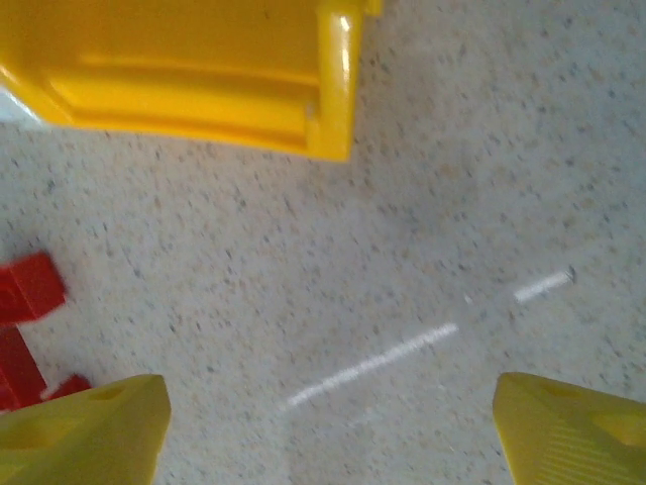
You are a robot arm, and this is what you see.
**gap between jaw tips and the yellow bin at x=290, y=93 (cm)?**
approx. 8.9 centimeters

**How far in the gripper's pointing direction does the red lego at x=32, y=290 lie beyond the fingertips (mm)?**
approx. 102 millimeters

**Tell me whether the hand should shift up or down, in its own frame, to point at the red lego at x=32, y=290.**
down

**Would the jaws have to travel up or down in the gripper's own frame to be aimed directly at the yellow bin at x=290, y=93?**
up

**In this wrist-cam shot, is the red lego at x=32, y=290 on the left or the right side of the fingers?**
left

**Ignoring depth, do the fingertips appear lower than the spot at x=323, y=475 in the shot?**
no

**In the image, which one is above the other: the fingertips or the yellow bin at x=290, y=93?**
the yellow bin at x=290, y=93

